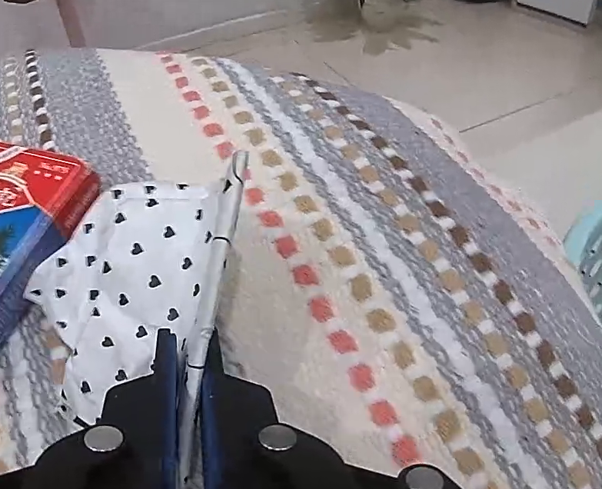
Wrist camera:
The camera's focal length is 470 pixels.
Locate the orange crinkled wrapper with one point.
The camera can't see the orange crinkled wrapper from here.

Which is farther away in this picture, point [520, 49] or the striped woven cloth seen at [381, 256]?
My answer is point [520, 49].

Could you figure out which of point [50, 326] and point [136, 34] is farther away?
Point [136, 34] is farther.

